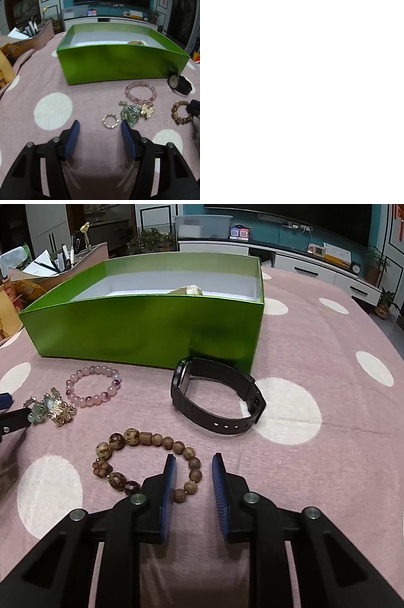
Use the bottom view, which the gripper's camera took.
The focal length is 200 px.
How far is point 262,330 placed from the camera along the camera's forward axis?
0.231m

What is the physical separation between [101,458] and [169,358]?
0.328ft

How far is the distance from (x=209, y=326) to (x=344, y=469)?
0.487 feet

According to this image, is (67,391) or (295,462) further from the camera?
(67,391)

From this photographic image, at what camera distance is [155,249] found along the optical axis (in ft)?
4.855

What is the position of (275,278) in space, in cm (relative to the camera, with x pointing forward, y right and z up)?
(38.6, 17.5, 29.6)

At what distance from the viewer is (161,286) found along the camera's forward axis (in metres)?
0.306

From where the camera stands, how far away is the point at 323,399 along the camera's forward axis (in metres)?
0.164

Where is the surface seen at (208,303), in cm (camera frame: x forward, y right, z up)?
(12.4, 0.5, 6.9)

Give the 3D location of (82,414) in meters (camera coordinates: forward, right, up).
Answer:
(0.153, -0.102, -0.008)

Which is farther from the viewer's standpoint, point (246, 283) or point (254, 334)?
point (246, 283)

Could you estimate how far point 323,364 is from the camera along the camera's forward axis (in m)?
0.195

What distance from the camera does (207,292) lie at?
0.981 ft

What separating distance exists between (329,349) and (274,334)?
3.06 inches

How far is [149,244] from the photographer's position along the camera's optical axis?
1417mm

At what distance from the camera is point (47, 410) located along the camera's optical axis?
0.150 meters

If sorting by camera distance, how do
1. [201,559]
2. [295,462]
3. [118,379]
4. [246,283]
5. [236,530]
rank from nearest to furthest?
[236,530], [201,559], [295,462], [118,379], [246,283]

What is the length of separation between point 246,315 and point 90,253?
0.516 metres

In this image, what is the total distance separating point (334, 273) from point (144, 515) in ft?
6.908

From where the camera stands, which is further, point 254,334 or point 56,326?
point 56,326

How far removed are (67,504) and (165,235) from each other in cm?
211.2

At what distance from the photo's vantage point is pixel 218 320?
133 mm

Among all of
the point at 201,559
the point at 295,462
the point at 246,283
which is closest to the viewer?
the point at 201,559
